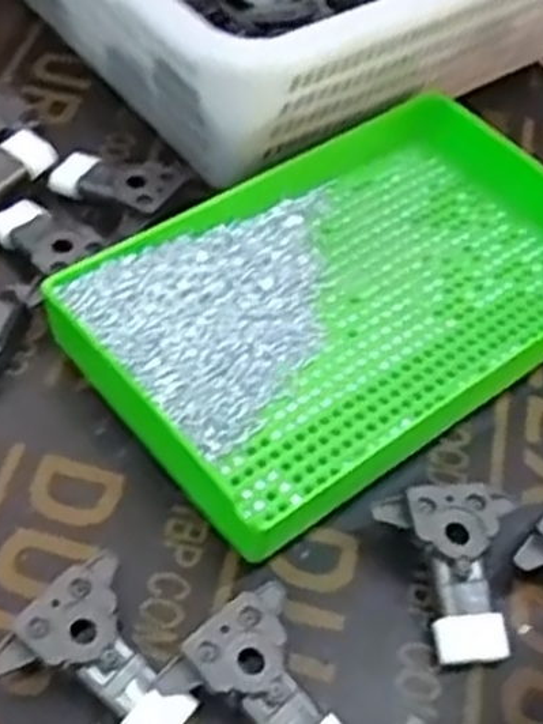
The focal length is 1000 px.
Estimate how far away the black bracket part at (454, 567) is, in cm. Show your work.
Opposite edges: (443, 484), (443, 666)
True size ≈ 7.0 cm
Size in the image = 666 - 484 = 182 px
Distance from the camera = focal length × true size / size in the image = 1000 × 7.0 / 182 = 38.5 cm
